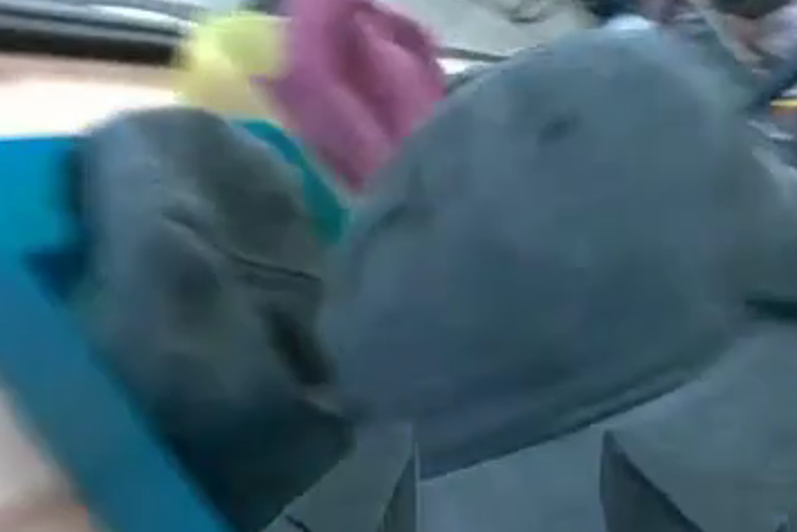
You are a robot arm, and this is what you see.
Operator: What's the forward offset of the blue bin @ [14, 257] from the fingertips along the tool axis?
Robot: 15.2 cm
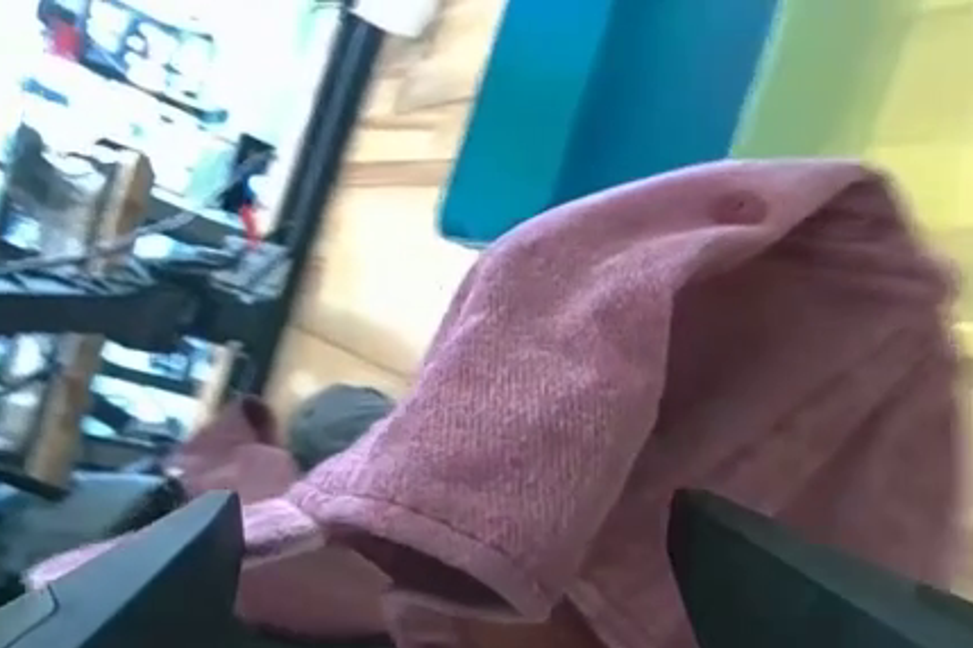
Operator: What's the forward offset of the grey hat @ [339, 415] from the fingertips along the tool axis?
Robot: 36.3 cm
